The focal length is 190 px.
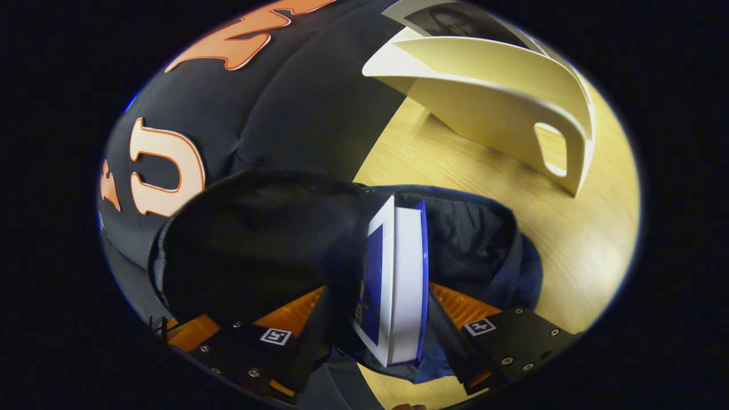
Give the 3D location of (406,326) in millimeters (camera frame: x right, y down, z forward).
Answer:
(24, 79, 86)

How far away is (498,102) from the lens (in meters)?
0.07

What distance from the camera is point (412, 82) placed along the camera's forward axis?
0.13m

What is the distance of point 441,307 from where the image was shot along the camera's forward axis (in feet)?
0.30

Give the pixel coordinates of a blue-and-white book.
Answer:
[398,273]

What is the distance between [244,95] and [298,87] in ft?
0.32

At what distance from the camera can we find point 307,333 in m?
0.07

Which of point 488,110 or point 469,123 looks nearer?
point 488,110

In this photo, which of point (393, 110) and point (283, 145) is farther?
point (393, 110)

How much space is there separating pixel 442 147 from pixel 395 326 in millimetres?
271

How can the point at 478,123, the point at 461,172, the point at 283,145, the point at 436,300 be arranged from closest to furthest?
the point at 436,300, the point at 478,123, the point at 461,172, the point at 283,145

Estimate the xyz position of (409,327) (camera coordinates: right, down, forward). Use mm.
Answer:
(26, 79, 86)

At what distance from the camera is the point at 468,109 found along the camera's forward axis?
0.393 feet

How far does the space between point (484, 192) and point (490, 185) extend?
0.042ft

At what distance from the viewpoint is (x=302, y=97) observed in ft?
0.83

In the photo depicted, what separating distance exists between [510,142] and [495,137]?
19 mm

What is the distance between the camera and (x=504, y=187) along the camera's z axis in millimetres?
164

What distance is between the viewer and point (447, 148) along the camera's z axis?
24.5 cm
